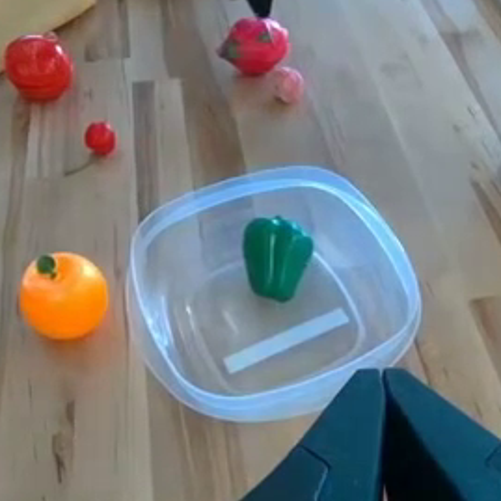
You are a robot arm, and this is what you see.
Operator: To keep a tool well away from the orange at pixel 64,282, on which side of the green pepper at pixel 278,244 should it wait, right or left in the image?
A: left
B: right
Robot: B
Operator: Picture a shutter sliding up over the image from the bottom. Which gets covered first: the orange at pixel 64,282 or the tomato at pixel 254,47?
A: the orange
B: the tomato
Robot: A
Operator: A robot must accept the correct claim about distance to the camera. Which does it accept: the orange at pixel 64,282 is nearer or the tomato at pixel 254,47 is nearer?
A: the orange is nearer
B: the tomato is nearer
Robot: A
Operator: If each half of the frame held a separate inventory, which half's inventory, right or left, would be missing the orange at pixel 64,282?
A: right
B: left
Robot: A
